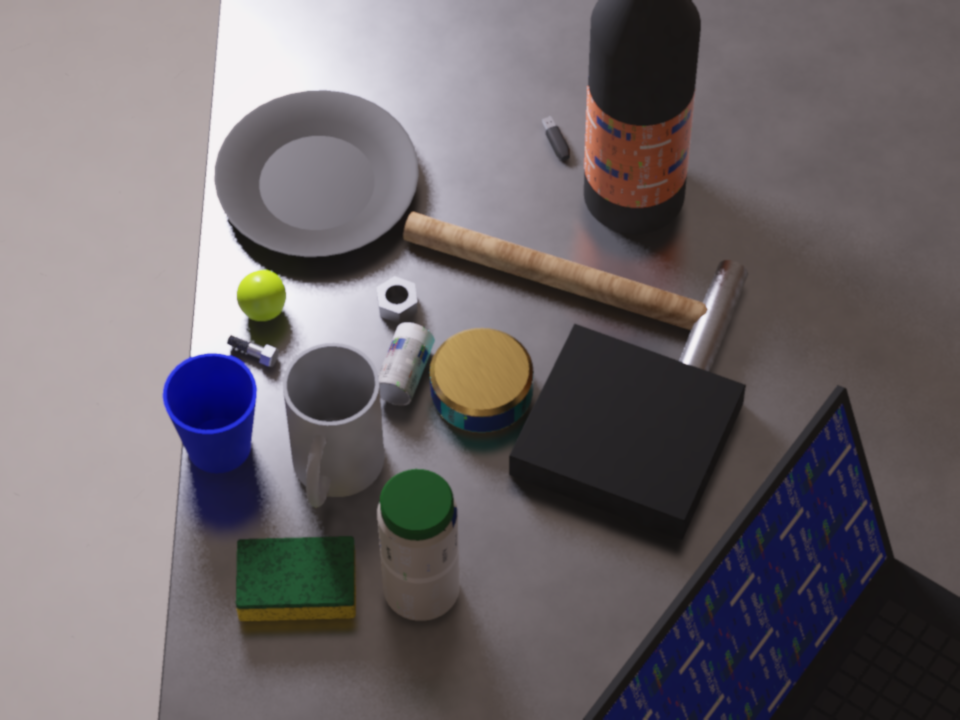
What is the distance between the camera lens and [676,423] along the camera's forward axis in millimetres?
2273

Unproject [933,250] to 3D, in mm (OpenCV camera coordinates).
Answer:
(387, -93, 2399)

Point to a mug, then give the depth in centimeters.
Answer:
[334,397], 228.3 centimeters

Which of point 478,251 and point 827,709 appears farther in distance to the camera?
point 478,251

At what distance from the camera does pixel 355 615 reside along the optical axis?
7.271 feet

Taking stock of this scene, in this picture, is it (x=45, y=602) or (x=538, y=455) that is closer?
(x=538, y=455)

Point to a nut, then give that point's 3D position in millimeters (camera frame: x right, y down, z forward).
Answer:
(397, 289), at (-69, -59, 2370)

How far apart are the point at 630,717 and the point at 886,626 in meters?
0.302

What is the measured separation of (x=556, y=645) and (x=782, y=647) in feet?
0.607

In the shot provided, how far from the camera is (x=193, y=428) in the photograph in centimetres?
221.4

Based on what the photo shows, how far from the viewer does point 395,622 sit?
2216 mm

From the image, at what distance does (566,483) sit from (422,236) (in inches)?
10.59

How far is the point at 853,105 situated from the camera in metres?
2.480

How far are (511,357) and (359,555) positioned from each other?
20.7 centimetres

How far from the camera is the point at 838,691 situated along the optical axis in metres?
2.168

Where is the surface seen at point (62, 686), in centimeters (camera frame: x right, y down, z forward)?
(-44.4, 34.7, 299.0)

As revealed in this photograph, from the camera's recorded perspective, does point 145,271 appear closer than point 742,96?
No

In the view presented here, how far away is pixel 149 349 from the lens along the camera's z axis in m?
3.213

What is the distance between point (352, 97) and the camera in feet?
8.083
